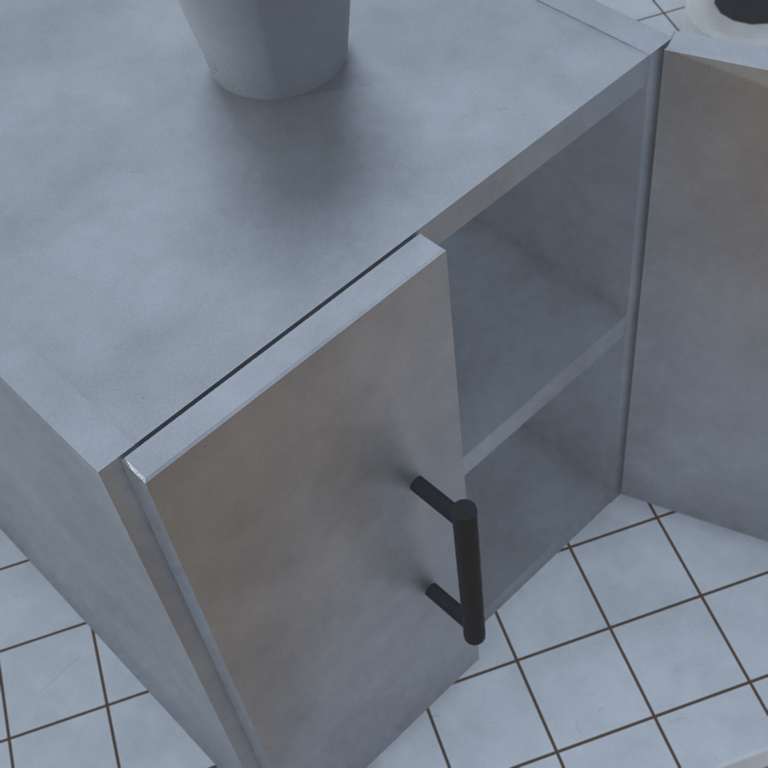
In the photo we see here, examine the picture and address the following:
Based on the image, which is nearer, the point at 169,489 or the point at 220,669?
the point at 169,489

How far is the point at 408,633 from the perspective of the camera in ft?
2.065

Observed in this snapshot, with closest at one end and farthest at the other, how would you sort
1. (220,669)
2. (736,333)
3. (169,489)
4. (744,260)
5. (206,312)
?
(169,489) → (206,312) → (220,669) → (744,260) → (736,333)

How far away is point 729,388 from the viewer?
2.178 ft

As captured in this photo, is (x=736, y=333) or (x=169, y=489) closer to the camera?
(x=169, y=489)

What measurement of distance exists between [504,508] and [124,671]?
10.00 inches

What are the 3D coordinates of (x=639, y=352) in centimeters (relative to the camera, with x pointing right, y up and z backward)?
(14.0, 1.7, -67.4)

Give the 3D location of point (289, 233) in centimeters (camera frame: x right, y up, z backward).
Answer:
(-3.6, 5.8, -47.1)

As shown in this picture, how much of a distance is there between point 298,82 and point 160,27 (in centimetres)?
8.9

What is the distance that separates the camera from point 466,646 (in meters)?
0.699

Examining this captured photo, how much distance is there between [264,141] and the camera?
507mm

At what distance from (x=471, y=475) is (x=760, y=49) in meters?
0.356

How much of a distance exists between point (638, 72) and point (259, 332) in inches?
8.07

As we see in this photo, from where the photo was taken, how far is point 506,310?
25.83 inches

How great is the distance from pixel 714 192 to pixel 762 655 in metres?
0.293

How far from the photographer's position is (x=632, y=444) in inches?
29.15

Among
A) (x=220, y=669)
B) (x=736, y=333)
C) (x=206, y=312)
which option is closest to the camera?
(x=206, y=312)

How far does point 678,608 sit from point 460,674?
5.41 inches

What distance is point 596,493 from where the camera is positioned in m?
0.773

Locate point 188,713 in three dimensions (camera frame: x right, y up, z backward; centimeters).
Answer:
(-10.3, -17.3, -64.7)

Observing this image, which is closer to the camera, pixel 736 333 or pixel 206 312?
pixel 206 312

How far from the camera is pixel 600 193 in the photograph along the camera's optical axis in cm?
60.0

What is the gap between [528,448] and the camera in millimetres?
800
